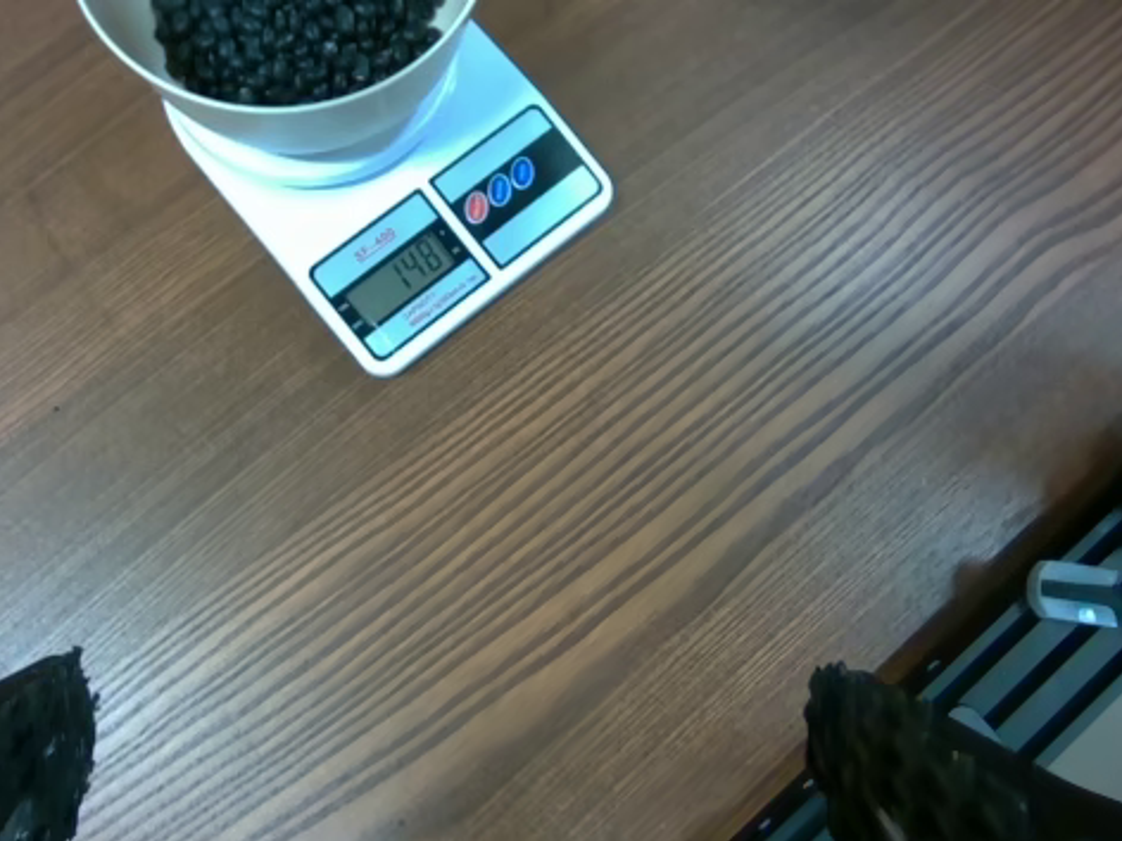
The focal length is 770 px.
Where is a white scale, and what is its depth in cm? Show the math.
Pixel: (405, 234)
Edge pixels: (271, 252), (509, 62)
Size in pixels = √((509 − 271)² + (252 − 62)²) = 305 px
Actual size ≈ 15.0 cm
Depth = focal length × actual size ÷ size in pixels = 770 × 15.0 ÷ 305 = 37.9 cm
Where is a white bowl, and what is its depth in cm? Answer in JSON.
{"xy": [310, 129], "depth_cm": 30.1}
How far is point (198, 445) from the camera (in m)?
0.365
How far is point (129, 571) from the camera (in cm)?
35.5
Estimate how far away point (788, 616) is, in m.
0.362
